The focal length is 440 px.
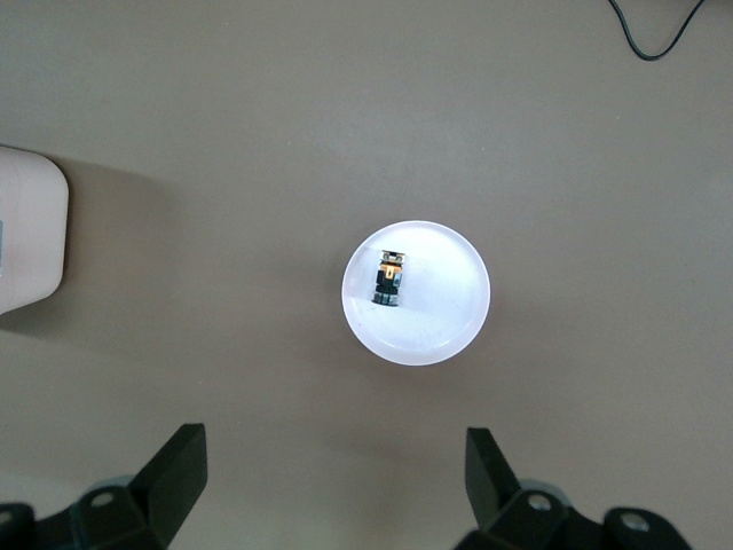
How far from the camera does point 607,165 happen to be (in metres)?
0.53

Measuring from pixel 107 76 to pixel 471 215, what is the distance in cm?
49.8

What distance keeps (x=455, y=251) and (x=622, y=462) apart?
364 mm

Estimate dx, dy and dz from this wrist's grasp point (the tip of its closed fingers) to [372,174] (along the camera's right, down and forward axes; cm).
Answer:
(1.5, -18.8, 39.2)

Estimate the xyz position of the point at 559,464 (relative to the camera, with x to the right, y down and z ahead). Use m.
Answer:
(0.257, 0.254, 0.594)

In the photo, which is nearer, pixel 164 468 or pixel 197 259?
pixel 164 468

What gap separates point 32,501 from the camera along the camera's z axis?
0.67 metres

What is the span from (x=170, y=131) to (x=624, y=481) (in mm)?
759

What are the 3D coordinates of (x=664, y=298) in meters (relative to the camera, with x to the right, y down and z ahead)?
(0.370, 0.027, 0.550)

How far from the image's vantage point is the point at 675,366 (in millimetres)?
561

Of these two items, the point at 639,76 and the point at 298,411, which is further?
the point at 298,411

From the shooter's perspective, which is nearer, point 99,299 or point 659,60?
point 659,60

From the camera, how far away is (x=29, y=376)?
0.64m

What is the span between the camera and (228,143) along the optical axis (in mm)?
564

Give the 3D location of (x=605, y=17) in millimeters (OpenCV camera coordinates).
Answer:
(272, -299, 507)

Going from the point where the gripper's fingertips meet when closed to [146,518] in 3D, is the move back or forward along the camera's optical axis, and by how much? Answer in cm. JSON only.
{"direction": "back", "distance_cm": 5.2}

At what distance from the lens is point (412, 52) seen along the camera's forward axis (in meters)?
0.53

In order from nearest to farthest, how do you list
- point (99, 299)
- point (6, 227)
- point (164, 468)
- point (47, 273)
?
point (164, 468) < point (6, 227) < point (47, 273) < point (99, 299)

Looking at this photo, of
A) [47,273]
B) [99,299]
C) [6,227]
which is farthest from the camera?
[99,299]

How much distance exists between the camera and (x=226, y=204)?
57.7 centimetres

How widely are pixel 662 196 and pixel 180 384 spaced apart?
0.68m

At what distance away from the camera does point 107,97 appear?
1.863 ft

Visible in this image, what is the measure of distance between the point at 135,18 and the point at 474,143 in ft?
1.48

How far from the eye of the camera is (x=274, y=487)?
63.5 cm

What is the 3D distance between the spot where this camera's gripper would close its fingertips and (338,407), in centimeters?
46.1

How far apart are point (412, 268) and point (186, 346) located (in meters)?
0.33

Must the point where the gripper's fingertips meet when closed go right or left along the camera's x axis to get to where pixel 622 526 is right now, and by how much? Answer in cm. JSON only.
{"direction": "right", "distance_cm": 6.6}
